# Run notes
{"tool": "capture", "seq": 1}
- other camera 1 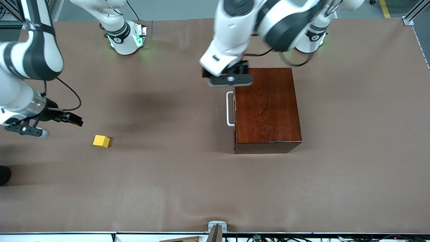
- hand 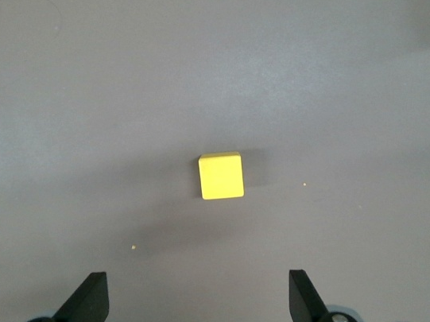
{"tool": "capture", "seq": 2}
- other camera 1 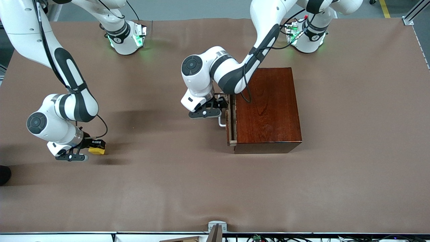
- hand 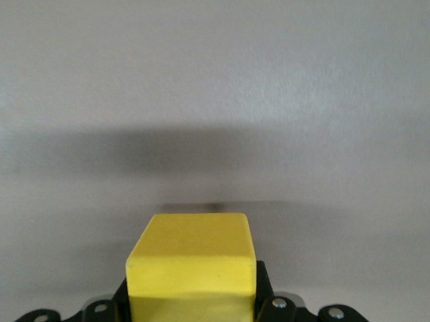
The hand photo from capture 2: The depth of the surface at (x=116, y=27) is 0.173 meters.
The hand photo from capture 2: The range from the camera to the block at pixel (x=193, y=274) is 0.116 meters.
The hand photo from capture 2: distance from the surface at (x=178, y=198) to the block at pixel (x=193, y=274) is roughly 0.073 meters
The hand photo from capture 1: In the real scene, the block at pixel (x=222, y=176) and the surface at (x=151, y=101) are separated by 0.133 meters, point to point.
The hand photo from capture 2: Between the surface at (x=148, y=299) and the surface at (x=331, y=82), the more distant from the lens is the surface at (x=331, y=82).
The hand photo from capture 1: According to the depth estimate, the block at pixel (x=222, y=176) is 0.356 meters from the camera.
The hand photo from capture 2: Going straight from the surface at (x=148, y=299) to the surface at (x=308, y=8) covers 0.165 meters.
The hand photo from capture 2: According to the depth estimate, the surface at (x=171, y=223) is 0.151 meters from the camera.
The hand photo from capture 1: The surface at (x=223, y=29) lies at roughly 0.376 meters from the camera.
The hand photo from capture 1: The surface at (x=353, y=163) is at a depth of 0.394 meters.
